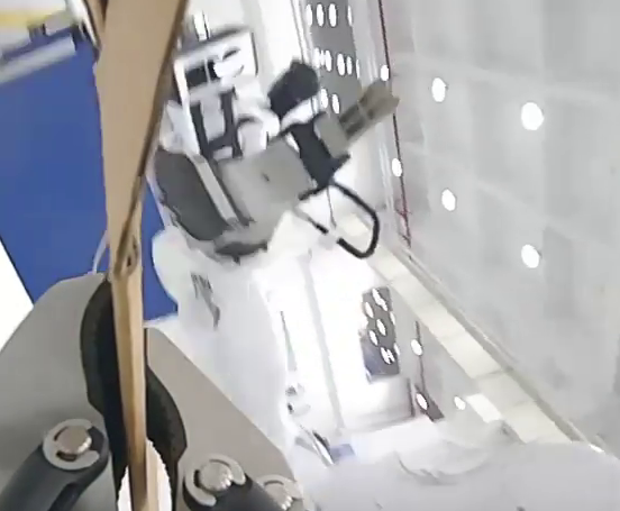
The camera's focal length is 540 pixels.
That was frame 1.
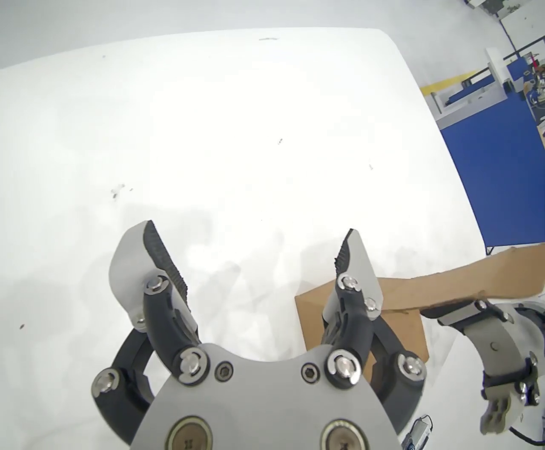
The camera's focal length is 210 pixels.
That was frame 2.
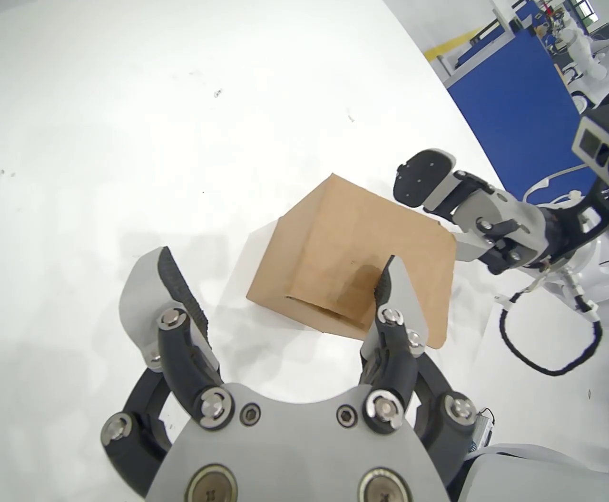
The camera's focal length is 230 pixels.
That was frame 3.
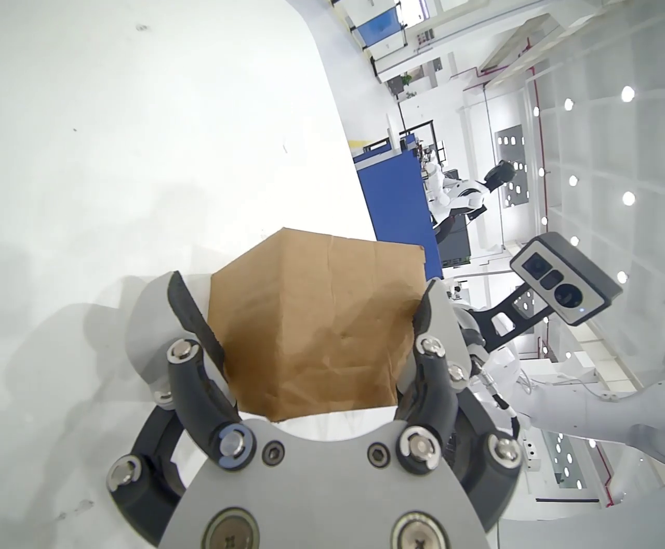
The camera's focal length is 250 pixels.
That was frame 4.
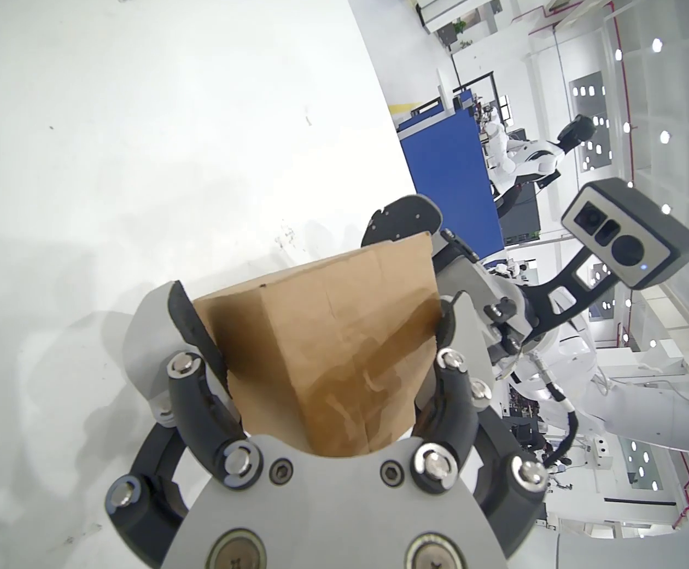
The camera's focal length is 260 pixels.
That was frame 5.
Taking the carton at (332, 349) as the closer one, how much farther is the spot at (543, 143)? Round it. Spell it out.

one hundred eighty centimetres

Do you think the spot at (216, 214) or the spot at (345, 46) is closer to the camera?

the spot at (216, 214)

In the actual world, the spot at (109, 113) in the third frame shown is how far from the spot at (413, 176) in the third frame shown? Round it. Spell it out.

twenty-six centimetres

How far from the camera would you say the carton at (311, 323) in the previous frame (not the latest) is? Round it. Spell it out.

eleven centimetres

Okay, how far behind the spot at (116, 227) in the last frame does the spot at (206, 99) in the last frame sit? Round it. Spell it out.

five centimetres

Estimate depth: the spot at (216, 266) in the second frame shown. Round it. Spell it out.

nineteen centimetres

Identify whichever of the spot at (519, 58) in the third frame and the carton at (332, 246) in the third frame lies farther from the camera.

the spot at (519, 58) in the third frame

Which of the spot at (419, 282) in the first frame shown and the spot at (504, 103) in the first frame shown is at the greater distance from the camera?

the spot at (419, 282) in the first frame shown

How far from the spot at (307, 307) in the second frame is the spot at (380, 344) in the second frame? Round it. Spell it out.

fourteen centimetres

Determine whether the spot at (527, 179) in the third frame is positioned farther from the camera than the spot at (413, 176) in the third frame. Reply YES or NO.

YES

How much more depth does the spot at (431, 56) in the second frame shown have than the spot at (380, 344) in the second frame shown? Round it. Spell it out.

two hundred nineteen centimetres

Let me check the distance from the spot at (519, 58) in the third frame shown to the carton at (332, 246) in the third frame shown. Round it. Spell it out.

one hundred two centimetres

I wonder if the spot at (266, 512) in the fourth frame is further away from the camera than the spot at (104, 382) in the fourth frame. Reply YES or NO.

NO

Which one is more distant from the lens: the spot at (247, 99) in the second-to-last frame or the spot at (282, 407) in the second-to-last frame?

the spot at (247, 99) in the second-to-last frame

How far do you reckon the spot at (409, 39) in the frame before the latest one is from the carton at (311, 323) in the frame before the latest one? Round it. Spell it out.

eight hundred ten centimetres

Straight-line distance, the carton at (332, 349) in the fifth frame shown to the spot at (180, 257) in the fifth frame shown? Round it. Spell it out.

ten centimetres

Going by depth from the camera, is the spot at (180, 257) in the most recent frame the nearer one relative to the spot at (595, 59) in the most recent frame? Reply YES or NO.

YES

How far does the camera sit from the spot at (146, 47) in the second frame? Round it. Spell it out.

eighteen centimetres

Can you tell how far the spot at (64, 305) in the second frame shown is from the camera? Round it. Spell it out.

fourteen centimetres

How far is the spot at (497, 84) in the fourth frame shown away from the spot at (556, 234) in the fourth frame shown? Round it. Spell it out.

nine hundred twelve centimetres

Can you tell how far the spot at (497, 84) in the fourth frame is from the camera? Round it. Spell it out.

six hundred nineteen centimetres

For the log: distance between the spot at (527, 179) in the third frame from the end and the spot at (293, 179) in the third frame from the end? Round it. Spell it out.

one hundred ten centimetres

